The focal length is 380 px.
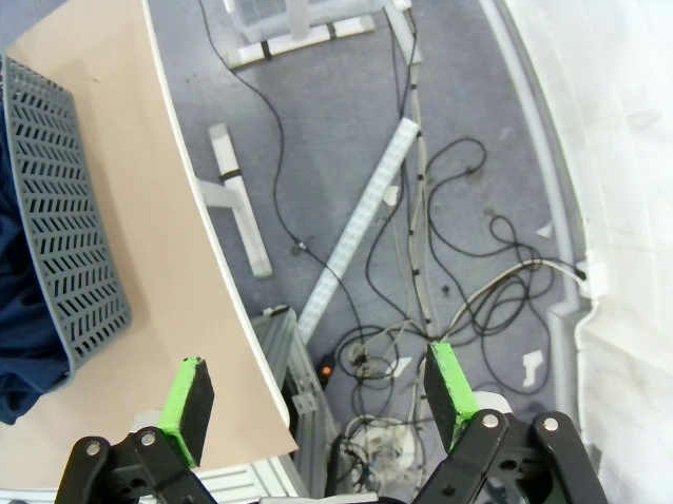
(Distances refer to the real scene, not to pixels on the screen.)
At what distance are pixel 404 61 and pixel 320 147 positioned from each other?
415mm

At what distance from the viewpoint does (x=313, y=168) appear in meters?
1.207

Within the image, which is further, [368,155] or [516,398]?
[516,398]

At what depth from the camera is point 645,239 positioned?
852 mm

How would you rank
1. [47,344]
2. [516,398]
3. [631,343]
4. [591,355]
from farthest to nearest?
1. [516,398]
2. [591,355]
3. [631,343]
4. [47,344]

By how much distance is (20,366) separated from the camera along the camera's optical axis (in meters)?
0.203

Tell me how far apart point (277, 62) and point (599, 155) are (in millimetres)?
1073

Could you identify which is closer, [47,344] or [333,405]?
[47,344]

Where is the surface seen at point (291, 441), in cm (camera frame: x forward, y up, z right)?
(37.3, -20.1, -4.8)

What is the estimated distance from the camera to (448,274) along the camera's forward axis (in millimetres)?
1247

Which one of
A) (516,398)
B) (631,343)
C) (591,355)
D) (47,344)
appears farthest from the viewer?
(516,398)

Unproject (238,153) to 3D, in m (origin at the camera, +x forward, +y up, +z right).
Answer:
(1.199, 0.322, -0.317)

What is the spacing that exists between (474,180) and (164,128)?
1088 millimetres

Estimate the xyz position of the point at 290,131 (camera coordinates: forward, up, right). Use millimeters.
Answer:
(1194, 390, -147)

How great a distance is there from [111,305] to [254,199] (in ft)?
3.035

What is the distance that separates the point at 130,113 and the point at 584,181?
50.14 inches

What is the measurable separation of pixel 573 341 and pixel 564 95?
0.863 metres

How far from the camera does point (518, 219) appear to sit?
1233 millimetres

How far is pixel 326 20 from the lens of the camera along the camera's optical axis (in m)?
1.118

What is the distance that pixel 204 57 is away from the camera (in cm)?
116.0

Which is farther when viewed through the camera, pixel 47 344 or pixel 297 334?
pixel 297 334

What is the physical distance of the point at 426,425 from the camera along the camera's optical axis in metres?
1.293

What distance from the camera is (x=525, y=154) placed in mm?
1210
